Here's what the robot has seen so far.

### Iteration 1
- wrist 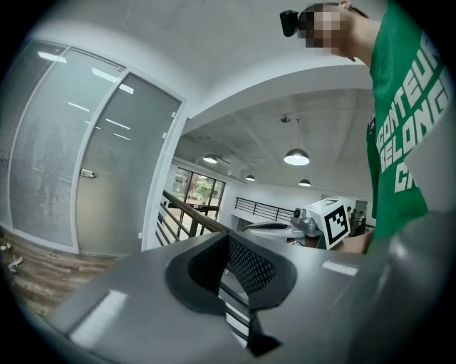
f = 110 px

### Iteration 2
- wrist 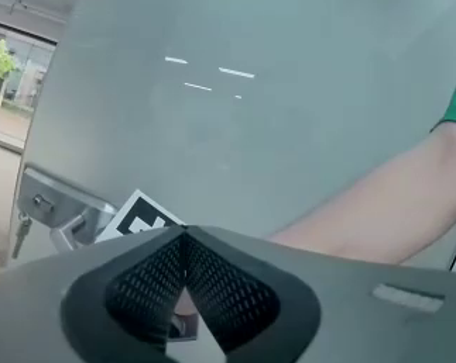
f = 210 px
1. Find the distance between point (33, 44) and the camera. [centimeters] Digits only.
196
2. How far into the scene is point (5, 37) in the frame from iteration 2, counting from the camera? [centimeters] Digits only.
166
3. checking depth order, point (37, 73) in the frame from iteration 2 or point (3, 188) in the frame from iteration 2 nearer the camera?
point (3, 188) in the frame from iteration 2
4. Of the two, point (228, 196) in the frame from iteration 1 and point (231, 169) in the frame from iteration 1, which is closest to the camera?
point (231, 169) in the frame from iteration 1
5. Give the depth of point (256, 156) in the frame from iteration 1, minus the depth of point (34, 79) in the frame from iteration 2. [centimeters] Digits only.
315
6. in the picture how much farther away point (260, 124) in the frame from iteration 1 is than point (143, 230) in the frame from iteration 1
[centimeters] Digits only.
196
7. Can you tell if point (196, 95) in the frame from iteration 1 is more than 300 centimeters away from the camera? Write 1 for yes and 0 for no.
0
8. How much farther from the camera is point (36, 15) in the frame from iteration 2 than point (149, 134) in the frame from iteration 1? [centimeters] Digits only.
61
